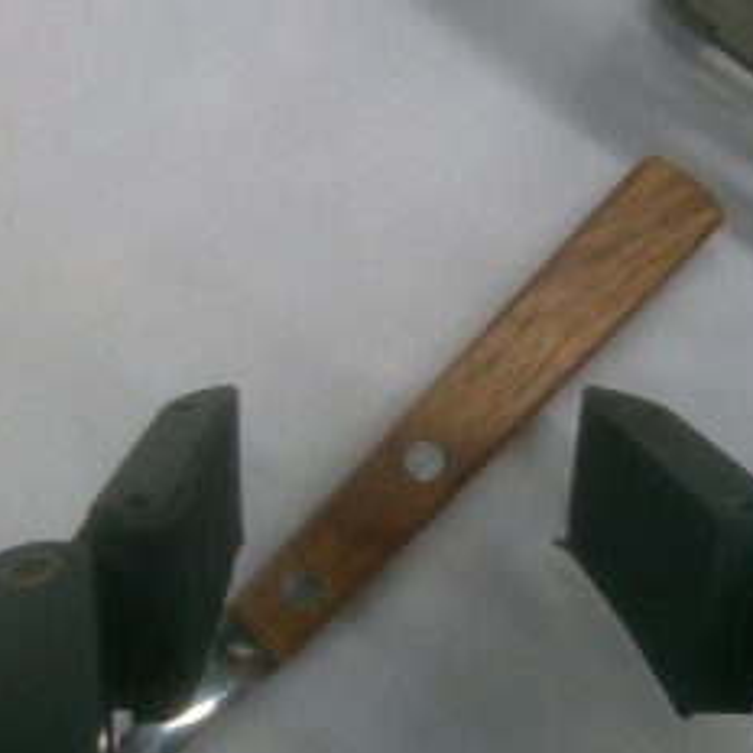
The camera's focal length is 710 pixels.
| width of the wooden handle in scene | 1.4 cm |
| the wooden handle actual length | 9.8 cm |
